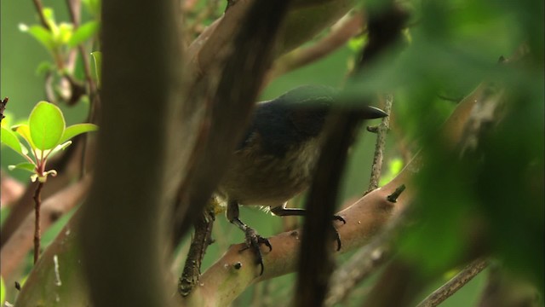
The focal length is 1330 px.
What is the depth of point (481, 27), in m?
0.616
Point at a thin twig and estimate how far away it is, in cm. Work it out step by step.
Position in the image: (381, 144)
Opposite edges: (372, 189), (389, 94)
Size in the image = sqrt((389 - 372)^2 + (189 - 94)^2) = 97 px
True size ≈ 7.5 cm
Depth = focal length * true size / size in the image = 1330 * 7.5 / 97 = 102.8 cm
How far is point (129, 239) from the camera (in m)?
0.664
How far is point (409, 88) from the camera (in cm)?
61.4
